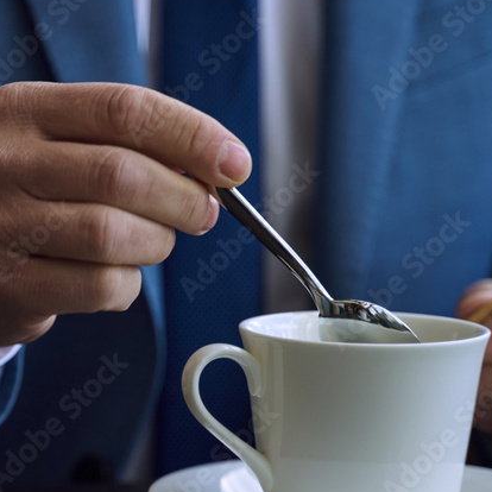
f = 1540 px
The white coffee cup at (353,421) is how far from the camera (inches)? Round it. It's about 20 in away.
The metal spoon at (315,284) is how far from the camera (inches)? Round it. It's about 22 in away.
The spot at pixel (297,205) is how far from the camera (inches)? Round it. It's about 34 in away.
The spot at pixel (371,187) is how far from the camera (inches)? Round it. It's about 32 in away.
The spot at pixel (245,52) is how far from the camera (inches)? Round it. It's about 32 in away.
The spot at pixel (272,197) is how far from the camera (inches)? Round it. It's about 33 in away.
